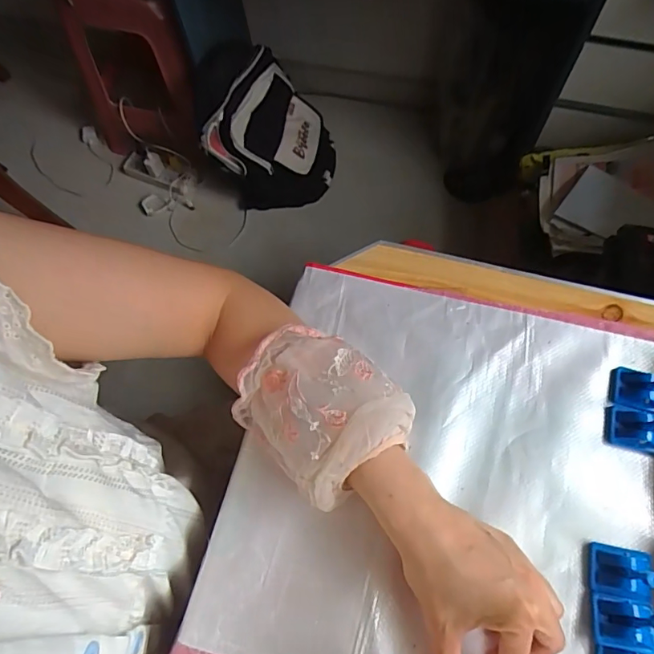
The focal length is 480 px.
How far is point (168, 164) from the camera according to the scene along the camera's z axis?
59.87 inches

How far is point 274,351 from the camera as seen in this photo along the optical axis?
0.364 meters

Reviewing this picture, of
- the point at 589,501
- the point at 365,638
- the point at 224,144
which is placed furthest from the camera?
the point at 224,144

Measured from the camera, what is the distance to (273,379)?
1.163ft

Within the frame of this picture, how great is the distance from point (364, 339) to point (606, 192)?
878mm

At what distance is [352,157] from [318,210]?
264 mm

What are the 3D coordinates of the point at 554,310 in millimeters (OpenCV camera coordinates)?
(214, -16, 445)

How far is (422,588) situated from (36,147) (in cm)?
204.7

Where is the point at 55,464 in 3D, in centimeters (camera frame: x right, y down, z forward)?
(-14.8, 7.5, 26.4)

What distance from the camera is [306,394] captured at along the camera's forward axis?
13.46 inches

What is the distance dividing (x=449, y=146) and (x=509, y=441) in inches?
51.00

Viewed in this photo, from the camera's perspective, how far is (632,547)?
36.2 cm

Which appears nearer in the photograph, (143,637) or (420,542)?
(420,542)

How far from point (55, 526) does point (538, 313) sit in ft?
1.339

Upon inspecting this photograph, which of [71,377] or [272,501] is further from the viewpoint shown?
[272,501]

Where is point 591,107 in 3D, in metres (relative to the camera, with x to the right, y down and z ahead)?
(0.575, -0.476, 1.039)

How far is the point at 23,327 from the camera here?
0.814 feet

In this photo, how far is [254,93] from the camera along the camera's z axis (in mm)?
1286

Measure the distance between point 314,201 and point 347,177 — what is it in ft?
0.445

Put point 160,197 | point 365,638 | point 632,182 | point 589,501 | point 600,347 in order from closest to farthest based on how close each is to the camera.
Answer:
point 365,638, point 589,501, point 600,347, point 632,182, point 160,197

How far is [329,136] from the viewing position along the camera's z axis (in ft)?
5.068

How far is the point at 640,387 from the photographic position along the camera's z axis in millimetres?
399
